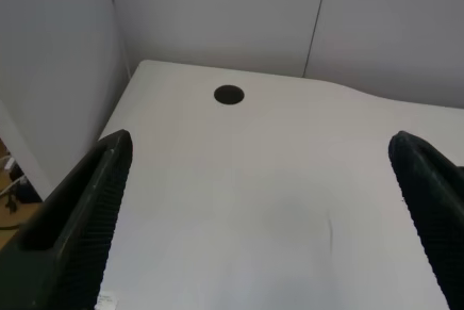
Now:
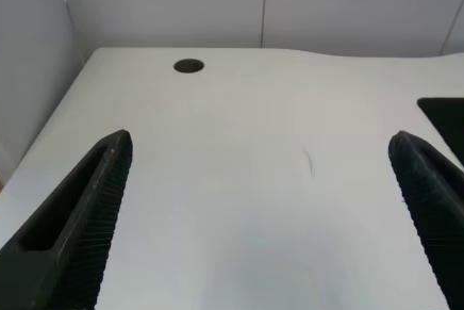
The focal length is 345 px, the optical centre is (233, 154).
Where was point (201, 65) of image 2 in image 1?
[241, 96]
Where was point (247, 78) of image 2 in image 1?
[285, 118]
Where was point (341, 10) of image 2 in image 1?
[393, 49]
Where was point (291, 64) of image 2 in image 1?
[331, 104]
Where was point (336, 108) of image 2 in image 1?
[368, 169]
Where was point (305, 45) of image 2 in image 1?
[351, 77]
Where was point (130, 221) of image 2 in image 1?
[159, 279]
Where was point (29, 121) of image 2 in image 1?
[77, 155]
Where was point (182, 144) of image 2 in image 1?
[213, 196]
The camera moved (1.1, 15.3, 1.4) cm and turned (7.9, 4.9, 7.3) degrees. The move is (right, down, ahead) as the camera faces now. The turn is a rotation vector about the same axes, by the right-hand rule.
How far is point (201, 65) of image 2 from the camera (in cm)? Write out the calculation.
Same point in image 1: (241, 96)
Lens distortion: small
Without the rotation = (241, 96) rotated by (-7.9, -4.9, -7.3) degrees = (207, 145)
Disparity in y = 145 − 65 = 80 px
Pixels from centre = 145 − 154 = -9 px
Depth = (focal length × move down − pixels from centre × move ahead) ÷ disparity = (345 × 15.3 − (-9) × 1.4) ÷ 80 = (5278.5 − (-12.6)) ÷ 80 = 5291.1 ÷ 80 = 66.1 cm
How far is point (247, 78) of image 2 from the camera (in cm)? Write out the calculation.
Same point in image 1: (285, 118)
Lens distortion: small
Without the rotation = (285, 118) rotated by (-7.9, -4.9, -7.3) degrees = (253, 161)
Disparity in y = 161 − 78 = 83 px
Pixels from centre = 161 − 154 = 7 px
Depth = (focal length × move down − pixels from centre × move ahead) ÷ disparity = (345 × 15.3 − 7 × 1.4) ÷ 83 = (5278.5 − 9.8) ÷ 83 = 5268.7 ÷ 83 = 63.5 cm
